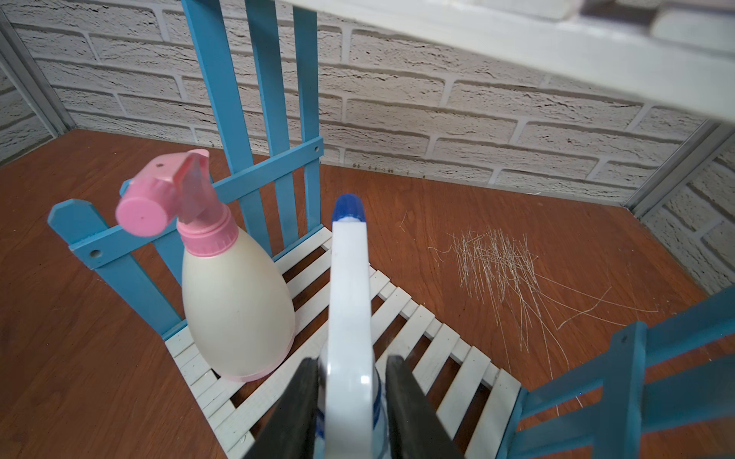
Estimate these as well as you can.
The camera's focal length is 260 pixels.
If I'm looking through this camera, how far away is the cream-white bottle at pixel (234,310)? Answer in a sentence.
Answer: I'd estimate 7.4 inches.
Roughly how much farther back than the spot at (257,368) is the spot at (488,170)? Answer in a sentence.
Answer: The spot at (488,170) sits 11.3 inches further back.
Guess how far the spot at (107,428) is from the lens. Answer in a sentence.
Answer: The camera is 8.7 inches from the spot at (107,428).
